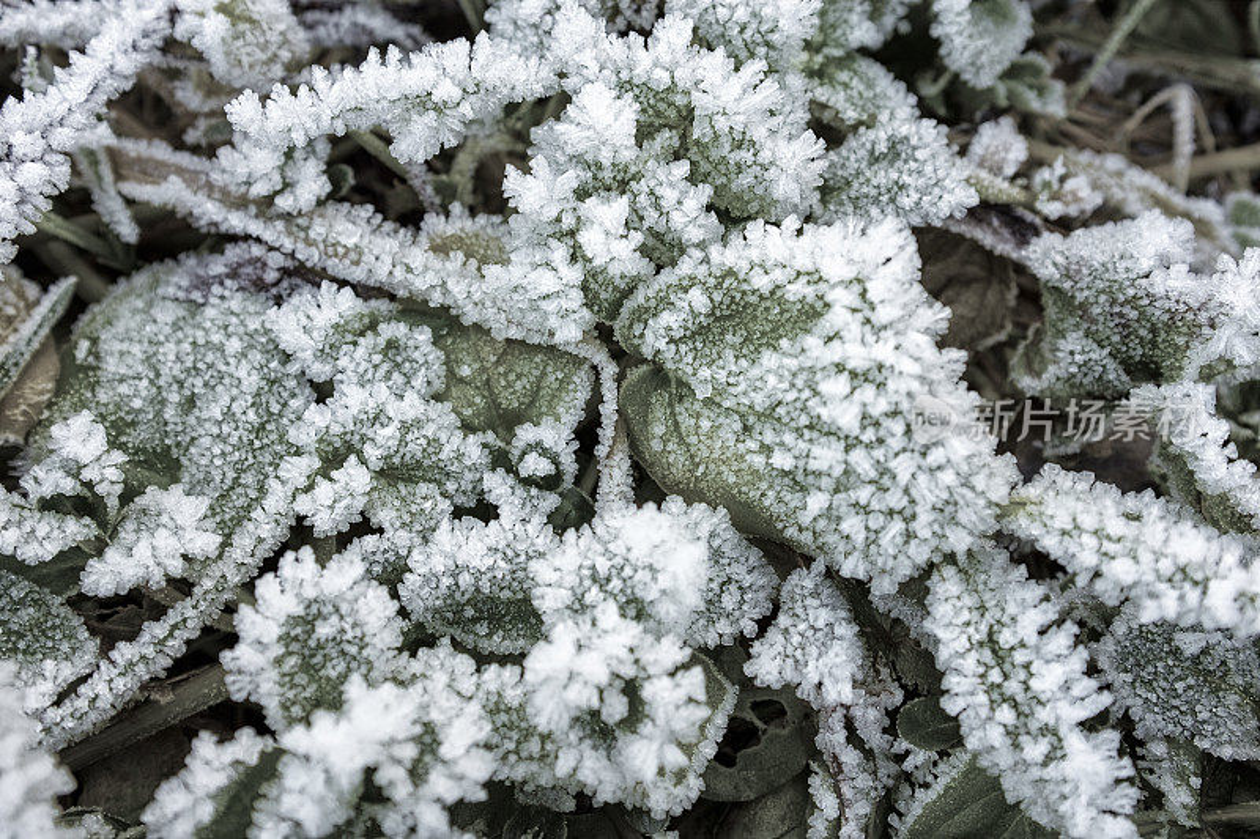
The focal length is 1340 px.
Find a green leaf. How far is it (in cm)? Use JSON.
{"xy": [692, 452], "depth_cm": 16.0}
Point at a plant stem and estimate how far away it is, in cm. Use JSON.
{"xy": [150, 718], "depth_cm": 16.6}
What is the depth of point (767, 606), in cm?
16.5
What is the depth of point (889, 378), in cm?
14.7
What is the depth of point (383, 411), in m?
0.163
